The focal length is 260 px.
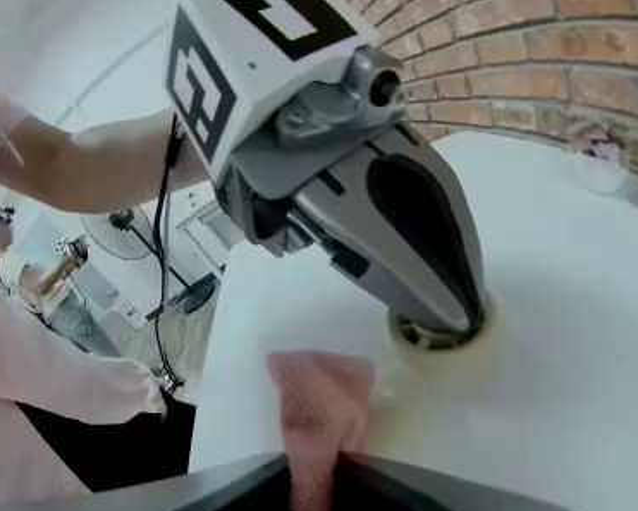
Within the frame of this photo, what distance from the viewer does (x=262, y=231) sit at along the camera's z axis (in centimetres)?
14.3

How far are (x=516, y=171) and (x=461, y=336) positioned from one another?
33.4cm

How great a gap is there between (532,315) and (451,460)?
0.117 m

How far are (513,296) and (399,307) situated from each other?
0.121 m

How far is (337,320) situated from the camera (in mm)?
235

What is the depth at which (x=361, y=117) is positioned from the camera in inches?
4.73

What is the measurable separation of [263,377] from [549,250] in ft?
0.931

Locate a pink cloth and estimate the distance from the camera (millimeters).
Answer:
(317,405), 104 millimeters

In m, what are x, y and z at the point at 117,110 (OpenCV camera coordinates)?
(-1.845, -1.478, 2.038)

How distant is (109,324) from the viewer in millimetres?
2642

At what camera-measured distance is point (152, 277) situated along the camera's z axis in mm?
2493

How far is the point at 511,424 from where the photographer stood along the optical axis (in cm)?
10.4

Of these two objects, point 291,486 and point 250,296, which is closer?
point 291,486

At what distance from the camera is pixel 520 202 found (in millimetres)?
264

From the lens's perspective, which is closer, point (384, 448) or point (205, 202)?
point (384, 448)

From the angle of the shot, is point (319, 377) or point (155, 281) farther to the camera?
point (155, 281)

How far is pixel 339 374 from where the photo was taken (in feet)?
0.381

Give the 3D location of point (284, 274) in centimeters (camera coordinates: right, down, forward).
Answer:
(-4.7, 2.5, 35.3)
